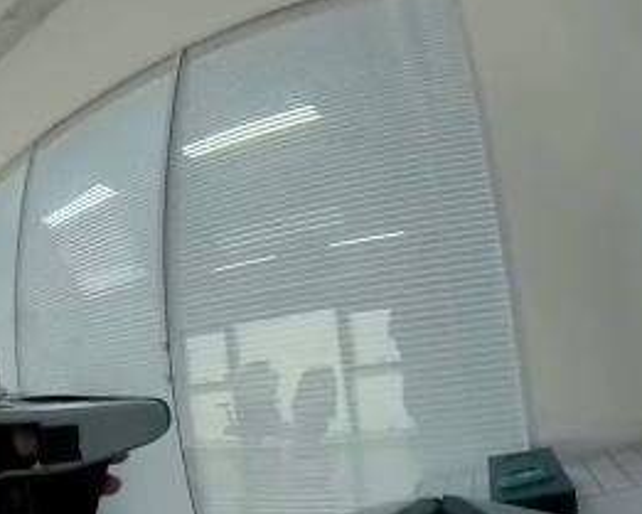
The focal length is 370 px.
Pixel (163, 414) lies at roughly 213 millimeters from the camera.
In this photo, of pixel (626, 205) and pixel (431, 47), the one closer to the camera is pixel (626, 205).
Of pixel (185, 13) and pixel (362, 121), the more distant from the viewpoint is pixel (185, 13).
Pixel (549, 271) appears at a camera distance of 773 millimeters.
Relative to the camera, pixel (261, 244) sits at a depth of 1121 millimeters.
